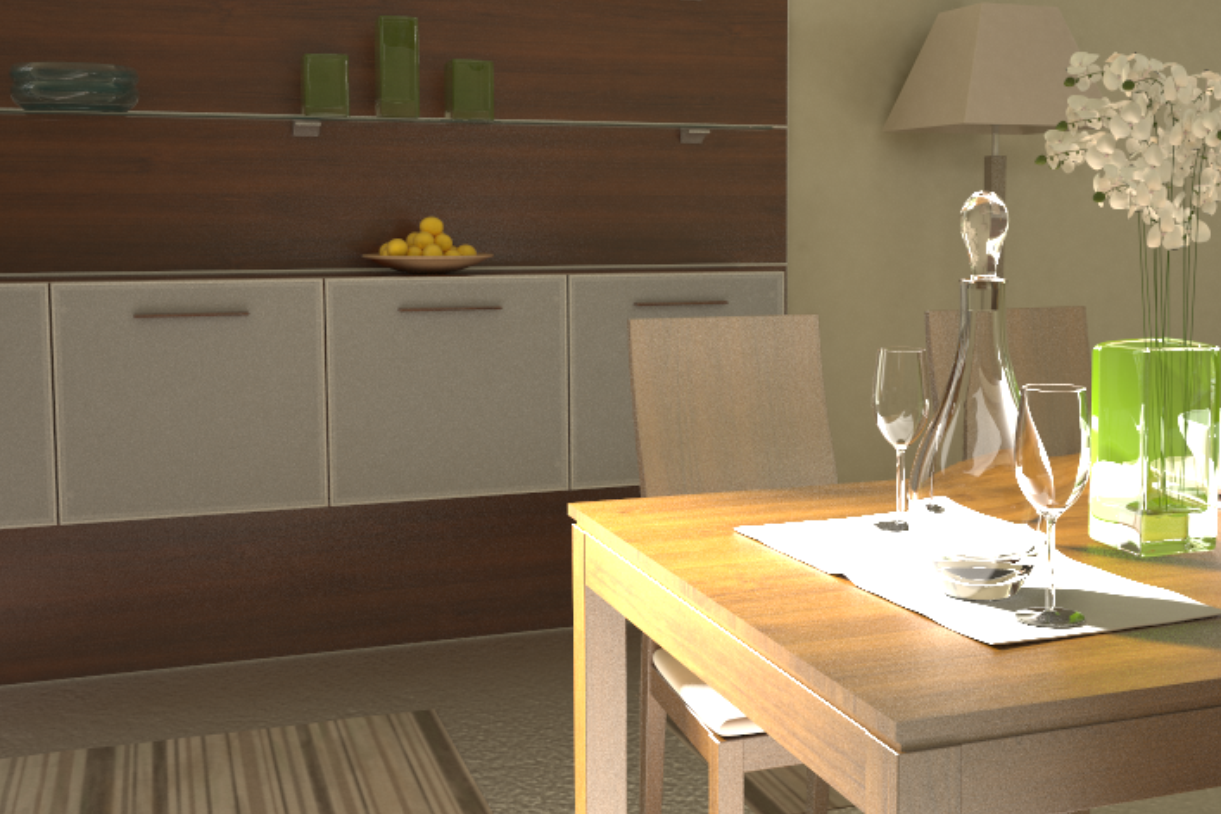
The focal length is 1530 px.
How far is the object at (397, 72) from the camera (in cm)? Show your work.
Opposite edges: (397, 16), (397, 117)
Real span ~ 26.3 cm
Apparent span = 117 - 16 = 101 px
Depth = focal length * real span / apparent span = 1530 * 26.3 / 101 = 398.4 cm
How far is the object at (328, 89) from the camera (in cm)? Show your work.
Opposite edges: (325, 53), (325, 116)
Real span ~ 16.0 cm
Apparent span = 116 - 53 = 63 px
Depth = focal length * real span / apparent span = 1530 * 16.0 / 63 = 388.6 cm
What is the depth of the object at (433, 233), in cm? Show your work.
Opposite edges: (378, 251), (475, 250)
Real span ~ 25.4 cm
Apparent span = sqrt((475 - 378)**2 + (251 - 250)**2) = 97 px
Depth = focal length * real span / apparent span = 1530 * 25.4 / 97 = 400.6 cm
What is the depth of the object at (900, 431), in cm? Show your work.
Opposite edges: (901, 349), (901, 532)
Real span ~ 23.6 cm
Apparent span = 532 - 349 = 183 px
Depth = focal length * real span / apparent span = 1530 * 23.6 / 183 = 197.3 cm
